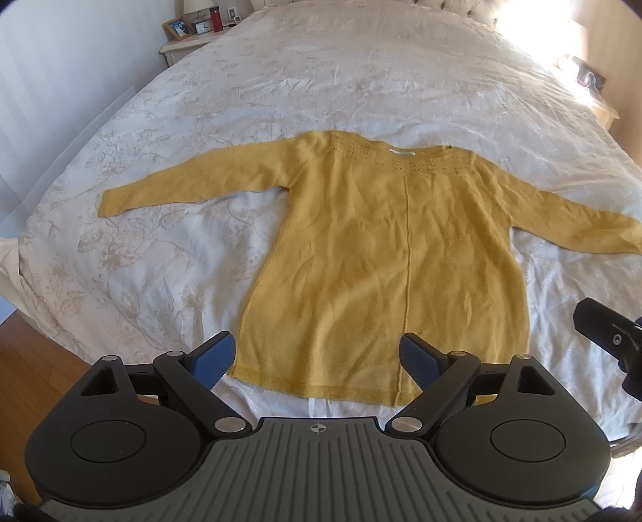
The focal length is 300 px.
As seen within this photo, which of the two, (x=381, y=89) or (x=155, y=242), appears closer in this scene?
(x=155, y=242)

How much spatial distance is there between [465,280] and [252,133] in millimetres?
497

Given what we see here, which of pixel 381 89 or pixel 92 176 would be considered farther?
pixel 381 89

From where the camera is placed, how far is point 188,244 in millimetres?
438

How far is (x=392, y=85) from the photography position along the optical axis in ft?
2.26

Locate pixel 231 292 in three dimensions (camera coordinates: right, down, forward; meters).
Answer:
(-0.117, 0.034, 0.391)

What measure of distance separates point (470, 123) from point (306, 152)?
41.4 cm

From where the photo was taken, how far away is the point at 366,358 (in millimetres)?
342

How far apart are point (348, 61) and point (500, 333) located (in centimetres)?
89.2

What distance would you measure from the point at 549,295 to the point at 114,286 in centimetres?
68.5

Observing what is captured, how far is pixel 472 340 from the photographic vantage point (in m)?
0.34

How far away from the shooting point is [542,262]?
0.40 metres

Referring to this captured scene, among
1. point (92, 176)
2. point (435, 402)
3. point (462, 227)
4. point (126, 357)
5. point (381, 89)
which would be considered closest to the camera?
point (435, 402)

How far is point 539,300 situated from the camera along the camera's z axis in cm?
36.2

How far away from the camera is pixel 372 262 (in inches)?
15.89

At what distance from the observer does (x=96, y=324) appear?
0.37m

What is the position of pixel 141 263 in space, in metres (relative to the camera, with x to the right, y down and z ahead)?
(-0.275, -0.007, 0.406)
